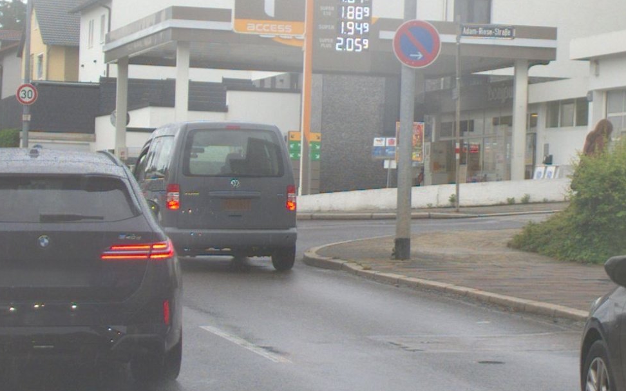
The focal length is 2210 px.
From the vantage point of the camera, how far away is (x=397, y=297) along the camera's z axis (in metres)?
22.0

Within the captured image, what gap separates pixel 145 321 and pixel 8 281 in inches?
33.0

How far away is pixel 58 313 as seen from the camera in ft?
42.4

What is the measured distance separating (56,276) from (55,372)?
1.84 feet

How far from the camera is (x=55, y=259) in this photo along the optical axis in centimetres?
1283

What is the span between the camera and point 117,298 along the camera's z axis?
1296cm

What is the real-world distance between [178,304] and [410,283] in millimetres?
11207

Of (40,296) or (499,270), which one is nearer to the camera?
(40,296)

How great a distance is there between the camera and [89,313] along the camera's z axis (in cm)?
1296

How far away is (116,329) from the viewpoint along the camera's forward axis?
12.9m

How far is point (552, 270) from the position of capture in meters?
25.4

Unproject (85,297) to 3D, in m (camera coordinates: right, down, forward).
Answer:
(-1.32, 0.59, 12.84)

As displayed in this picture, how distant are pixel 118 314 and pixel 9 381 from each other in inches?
42.3

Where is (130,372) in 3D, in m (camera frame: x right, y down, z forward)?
(-1.09, 1.05, 13.19)

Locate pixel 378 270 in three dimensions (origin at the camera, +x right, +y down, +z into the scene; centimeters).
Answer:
(79, 89, 2651)

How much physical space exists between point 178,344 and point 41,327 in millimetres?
816

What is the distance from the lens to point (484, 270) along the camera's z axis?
25804 millimetres

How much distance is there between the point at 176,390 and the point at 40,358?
848 mm

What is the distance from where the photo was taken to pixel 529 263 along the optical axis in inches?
1067
